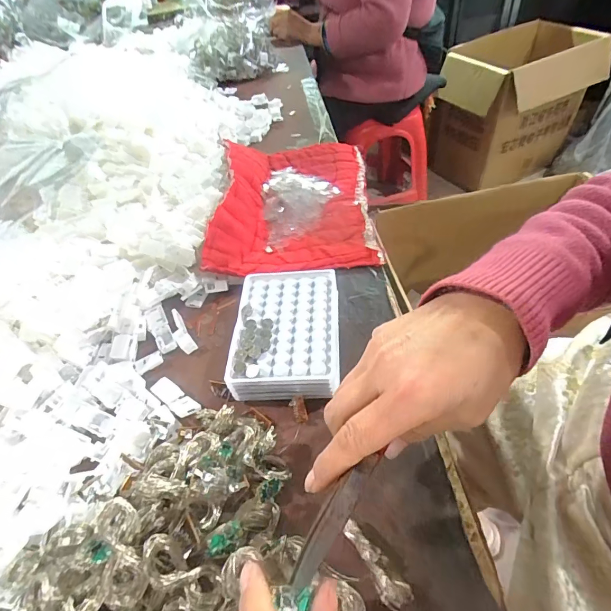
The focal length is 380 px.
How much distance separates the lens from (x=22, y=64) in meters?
1.13

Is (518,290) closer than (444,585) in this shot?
Yes

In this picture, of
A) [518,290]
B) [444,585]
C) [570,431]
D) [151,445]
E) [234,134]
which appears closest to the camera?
[518,290]

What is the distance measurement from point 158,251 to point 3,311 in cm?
15.5

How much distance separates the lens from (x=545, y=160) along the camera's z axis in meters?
1.69

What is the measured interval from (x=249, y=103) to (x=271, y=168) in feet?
0.83

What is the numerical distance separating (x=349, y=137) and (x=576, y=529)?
130.3cm

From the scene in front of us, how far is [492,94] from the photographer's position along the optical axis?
1508 millimetres

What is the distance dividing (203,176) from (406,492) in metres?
0.43

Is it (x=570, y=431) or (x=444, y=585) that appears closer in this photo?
(x=444, y=585)

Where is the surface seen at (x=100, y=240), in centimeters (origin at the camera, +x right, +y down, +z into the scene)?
(-22.7, -7.2, 42.5)

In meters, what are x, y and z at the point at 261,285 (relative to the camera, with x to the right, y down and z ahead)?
(-0.045, -0.021, 0.398)

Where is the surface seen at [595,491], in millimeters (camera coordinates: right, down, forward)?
(269, 172, 356)

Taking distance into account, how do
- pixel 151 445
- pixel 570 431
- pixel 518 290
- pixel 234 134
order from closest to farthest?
pixel 518 290
pixel 151 445
pixel 570 431
pixel 234 134

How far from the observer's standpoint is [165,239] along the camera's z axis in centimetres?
42.2

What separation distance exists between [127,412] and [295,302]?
7.16 inches

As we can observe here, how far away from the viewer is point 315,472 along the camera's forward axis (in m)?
0.22

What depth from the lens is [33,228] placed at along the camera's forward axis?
1.535 ft

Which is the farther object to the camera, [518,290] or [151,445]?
[151,445]

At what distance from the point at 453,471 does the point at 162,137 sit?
560 mm

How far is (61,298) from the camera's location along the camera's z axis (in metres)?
0.39

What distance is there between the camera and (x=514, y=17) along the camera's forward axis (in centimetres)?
217.8

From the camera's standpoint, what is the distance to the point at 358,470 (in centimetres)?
20.8
